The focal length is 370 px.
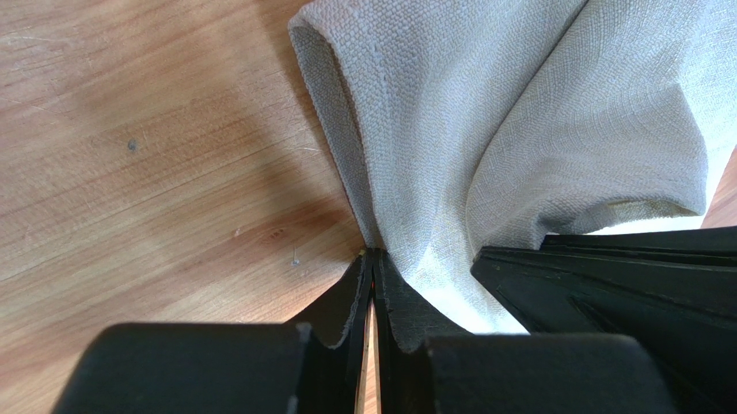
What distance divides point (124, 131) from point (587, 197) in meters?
0.132

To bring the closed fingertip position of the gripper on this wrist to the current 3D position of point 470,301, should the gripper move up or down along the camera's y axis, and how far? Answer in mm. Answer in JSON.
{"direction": "down", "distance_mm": 32}

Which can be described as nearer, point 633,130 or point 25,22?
point 25,22

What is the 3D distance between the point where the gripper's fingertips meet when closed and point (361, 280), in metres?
0.042

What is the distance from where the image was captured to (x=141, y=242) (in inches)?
4.16

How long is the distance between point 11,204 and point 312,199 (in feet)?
0.246

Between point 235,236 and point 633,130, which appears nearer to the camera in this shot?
point 235,236

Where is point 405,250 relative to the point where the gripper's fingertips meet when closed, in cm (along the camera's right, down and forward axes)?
(1.4, -0.2, 0.5)

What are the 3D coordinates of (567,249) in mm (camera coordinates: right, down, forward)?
(59, 12, 114)

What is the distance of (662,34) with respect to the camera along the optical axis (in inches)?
5.70

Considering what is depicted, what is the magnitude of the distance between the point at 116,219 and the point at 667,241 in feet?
0.479

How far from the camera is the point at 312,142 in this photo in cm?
11.5

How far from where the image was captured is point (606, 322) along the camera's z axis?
99 millimetres

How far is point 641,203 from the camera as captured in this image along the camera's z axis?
122 millimetres

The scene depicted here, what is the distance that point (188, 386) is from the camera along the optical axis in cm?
3.0

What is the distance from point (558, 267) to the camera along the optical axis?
0.353ft

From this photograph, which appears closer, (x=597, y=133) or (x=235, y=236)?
(x=235, y=236)

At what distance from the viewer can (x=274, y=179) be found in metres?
0.115

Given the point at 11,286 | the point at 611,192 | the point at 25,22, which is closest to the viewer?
the point at 25,22

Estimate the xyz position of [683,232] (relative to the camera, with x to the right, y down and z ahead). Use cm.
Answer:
(8.2, 0.6, 9.7)

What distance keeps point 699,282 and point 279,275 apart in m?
0.120

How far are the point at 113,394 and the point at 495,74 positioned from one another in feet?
0.453

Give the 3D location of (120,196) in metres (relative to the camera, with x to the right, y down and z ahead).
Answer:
(-0.066, -0.004, 0.097)

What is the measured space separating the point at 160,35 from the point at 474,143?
0.109 m

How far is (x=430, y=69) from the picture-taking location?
105 millimetres

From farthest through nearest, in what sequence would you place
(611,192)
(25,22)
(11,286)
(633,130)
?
(633,130), (611,192), (11,286), (25,22)

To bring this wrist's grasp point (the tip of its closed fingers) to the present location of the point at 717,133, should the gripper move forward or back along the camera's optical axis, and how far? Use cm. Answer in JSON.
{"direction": "forward", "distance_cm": 2.8}
